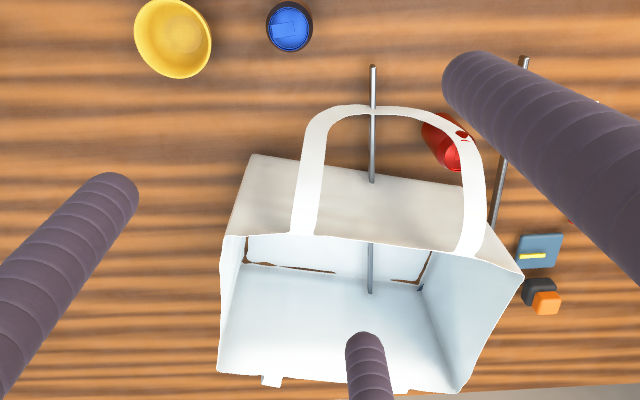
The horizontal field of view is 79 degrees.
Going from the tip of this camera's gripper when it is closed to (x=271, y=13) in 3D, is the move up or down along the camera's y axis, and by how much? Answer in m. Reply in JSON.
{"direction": "up", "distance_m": 0.203}

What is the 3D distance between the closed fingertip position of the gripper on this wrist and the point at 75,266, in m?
0.074

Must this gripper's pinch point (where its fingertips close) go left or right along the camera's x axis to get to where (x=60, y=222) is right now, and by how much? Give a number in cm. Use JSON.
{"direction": "left", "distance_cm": 6.3}

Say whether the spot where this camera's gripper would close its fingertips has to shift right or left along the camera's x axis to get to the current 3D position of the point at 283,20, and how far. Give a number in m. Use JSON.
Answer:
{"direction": "left", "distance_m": 0.036}

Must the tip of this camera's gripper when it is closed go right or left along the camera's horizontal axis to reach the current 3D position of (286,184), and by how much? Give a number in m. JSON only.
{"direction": "left", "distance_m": 0.045}

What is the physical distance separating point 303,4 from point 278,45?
0.203 ft

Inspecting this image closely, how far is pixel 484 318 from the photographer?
51.7cm

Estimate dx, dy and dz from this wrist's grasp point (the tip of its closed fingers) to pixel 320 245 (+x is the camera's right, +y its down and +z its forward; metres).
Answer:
(0.003, 0.074, 0.552)

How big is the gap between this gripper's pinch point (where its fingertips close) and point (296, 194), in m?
0.270

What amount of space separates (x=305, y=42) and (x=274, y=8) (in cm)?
4.6

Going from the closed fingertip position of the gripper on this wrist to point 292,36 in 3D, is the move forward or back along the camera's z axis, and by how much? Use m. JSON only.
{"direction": "forward", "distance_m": 0.279}

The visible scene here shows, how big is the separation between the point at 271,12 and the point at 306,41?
0.046 m

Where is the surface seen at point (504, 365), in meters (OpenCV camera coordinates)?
(0.411, 0.368, 0.871)

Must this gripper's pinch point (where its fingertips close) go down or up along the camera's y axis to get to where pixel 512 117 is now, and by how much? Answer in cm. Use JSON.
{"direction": "up", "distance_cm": 2.2}

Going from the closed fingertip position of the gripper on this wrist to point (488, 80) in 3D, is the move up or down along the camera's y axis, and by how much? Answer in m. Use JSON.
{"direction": "up", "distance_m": 0.033}

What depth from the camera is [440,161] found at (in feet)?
1.662

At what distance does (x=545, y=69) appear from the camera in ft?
1.801

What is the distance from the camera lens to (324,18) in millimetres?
509

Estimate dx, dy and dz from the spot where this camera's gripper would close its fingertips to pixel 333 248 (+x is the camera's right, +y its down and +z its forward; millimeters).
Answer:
(26, 80, 555)

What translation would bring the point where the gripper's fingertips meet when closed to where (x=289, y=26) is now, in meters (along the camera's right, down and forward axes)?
(-0.030, -0.189, 0.273)
